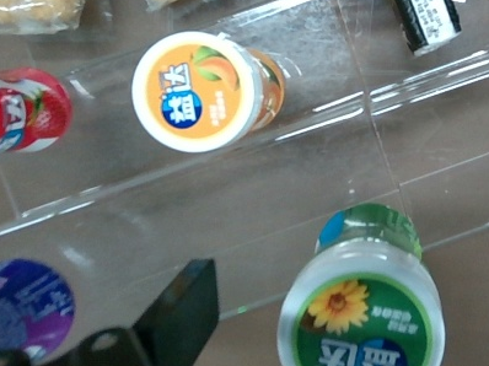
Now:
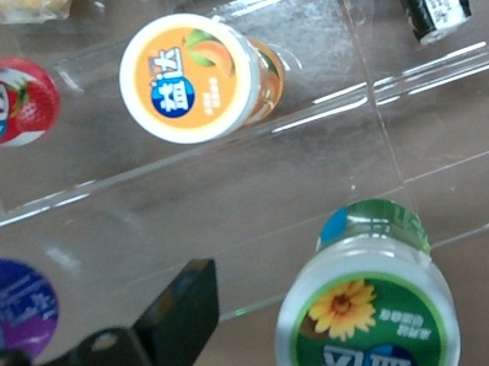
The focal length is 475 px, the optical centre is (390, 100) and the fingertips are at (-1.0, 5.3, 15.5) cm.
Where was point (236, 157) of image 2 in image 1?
[240, 164]
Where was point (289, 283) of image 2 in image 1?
[290, 282]
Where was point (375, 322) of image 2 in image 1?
[368, 318]
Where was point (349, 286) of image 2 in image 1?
[344, 286]
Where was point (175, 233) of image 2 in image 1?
[182, 235]
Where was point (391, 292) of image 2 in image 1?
[382, 291]
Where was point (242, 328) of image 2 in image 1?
[245, 324]
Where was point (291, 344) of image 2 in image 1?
[292, 338]
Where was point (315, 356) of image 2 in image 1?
[313, 349]
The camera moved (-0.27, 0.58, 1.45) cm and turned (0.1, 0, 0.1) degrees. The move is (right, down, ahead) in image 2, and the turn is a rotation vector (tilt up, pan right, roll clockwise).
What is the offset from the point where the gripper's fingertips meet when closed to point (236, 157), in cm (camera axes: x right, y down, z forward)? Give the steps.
In image 1: (240, 164)
Lens distortion: small
Corrected for the turn = (240, 164) rotated by (-0.1, 0, -0.1) degrees = (240, 165)
Parallax in y = 165 - 157 = 8 px, too small to triangulate
Estimated depth ≈ 21.8 cm
Right of the camera = (x - centre x) * depth / focal length = (236 - 390) * 21.8 / 475 = -7.1 cm
Down from the camera = (y - centre y) * depth / focal length = (157 - 100) * 21.8 / 475 = 2.6 cm
Offset = (right, down, depth) - fingertips = (-7.1, 2.6, 21.8) - (-1.0, 5.3, 15.5) = (-6.1, -2.7, 6.3) cm
Is that point where the fingertips would close? no
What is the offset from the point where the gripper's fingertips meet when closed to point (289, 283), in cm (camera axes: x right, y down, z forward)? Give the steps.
In image 1: (290, 282)
Lens distortion: small
Corrected for the turn = (290, 282) rotated by (-0.1, 0, -0.1) degrees = (290, 283)
Parallax in x = 290 - 289 = 1 px, too small to triangulate
Estimated depth ≈ 22.1 cm
Right of the camera = (x - centre x) * depth / focal length = (289 - 390) * 22.1 / 475 = -4.7 cm
Down from the camera = (y - centre y) * depth / focal length = (283 - 100) * 22.1 / 475 = 8.5 cm
Offset = (right, down, depth) - fingertips = (-4.7, 8.5, 22.1) - (-1.0, 5.3, 15.5) = (-3.7, 3.2, 6.6) cm
Is that point where the fingertips would close? no
